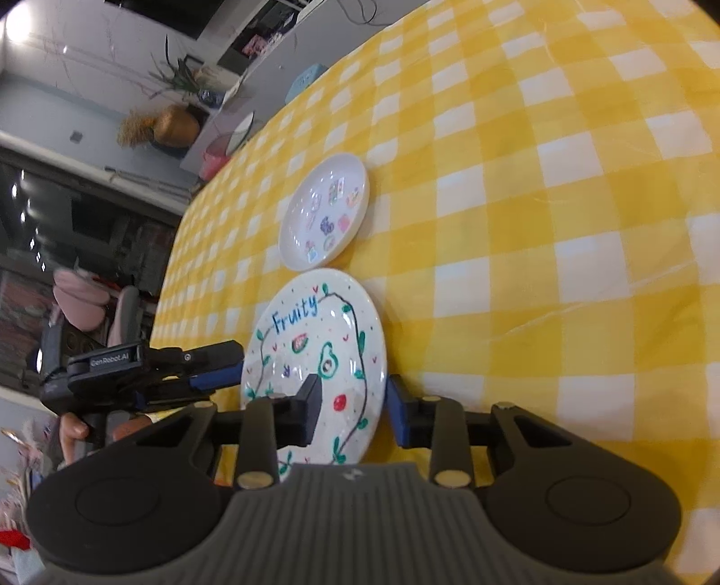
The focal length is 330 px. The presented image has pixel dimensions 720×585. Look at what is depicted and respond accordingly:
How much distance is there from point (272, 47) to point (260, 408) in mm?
1897

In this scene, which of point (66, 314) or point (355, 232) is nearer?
point (355, 232)

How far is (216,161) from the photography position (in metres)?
1.734

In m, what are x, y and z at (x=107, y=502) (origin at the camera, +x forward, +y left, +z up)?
(0.040, 0.045, -0.036)

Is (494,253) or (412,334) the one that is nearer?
(494,253)

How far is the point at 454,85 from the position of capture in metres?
0.200

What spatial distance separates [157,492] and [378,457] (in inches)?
5.41

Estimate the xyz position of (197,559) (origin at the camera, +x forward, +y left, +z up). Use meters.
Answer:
(0.034, 0.023, -0.037)

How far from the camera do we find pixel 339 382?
19.7 centimetres

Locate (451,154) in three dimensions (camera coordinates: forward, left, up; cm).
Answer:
(18.8, -5.9, 9.2)

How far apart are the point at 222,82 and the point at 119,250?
242.3 cm

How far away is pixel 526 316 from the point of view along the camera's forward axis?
133mm

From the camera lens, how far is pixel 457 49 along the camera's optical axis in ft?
0.679

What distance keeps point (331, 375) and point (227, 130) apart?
2240mm

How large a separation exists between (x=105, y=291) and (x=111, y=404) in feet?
6.052

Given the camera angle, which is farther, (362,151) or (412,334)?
(362,151)

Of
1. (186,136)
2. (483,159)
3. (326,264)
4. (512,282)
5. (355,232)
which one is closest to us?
(512,282)

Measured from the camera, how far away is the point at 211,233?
19.71 inches

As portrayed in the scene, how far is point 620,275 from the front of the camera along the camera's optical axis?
0.105m

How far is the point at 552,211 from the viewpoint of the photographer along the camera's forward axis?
134 mm

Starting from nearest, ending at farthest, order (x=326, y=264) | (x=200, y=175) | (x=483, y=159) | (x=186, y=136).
(x=483, y=159) < (x=326, y=264) < (x=186, y=136) < (x=200, y=175)

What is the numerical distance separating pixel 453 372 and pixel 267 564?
130 millimetres

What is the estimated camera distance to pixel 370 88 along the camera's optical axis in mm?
280
